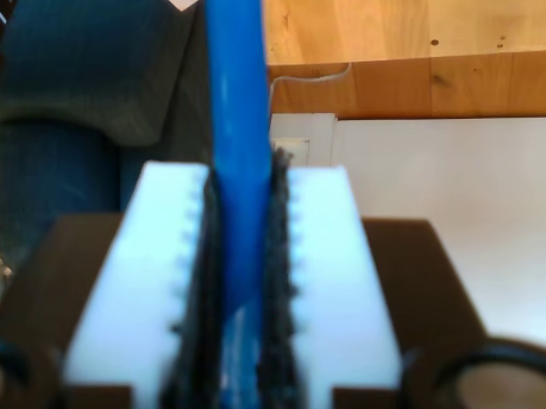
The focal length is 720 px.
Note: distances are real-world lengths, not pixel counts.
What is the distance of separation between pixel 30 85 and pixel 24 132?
7.3 centimetres

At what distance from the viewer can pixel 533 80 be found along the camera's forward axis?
1.783 metres

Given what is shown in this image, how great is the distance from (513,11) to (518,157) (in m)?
1.309

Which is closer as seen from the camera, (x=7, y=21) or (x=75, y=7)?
(x=7, y=21)

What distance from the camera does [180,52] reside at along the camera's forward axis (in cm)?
123.6

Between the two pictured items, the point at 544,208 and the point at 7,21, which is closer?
the point at 7,21

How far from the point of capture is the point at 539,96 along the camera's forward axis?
183.5 centimetres

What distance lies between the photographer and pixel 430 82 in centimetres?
183.8

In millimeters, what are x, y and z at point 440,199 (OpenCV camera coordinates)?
(437, -14, 1897)

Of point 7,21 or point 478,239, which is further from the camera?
point 478,239

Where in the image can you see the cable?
[232, 143]

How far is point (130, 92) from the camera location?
1.057 meters

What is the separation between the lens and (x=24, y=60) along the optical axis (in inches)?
43.17

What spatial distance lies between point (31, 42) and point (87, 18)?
0.094 metres

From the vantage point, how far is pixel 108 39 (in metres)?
1.081

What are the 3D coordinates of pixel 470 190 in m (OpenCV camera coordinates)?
(0.511, -0.036, 1.890)

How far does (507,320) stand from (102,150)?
1.091m

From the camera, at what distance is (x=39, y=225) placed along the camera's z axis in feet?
3.371
